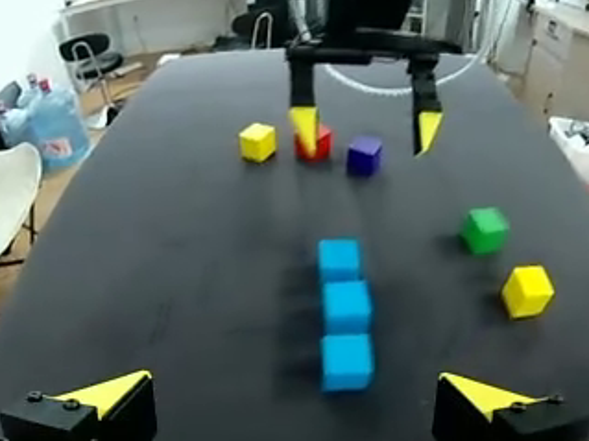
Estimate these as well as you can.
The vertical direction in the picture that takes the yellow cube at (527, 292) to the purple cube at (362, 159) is up.
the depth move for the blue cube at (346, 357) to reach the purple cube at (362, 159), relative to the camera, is farther
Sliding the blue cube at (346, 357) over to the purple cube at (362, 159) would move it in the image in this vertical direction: up.
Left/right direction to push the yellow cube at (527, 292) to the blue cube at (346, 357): left.
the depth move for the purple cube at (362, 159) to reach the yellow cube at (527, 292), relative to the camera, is closer
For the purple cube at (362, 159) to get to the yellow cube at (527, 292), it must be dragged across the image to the right.
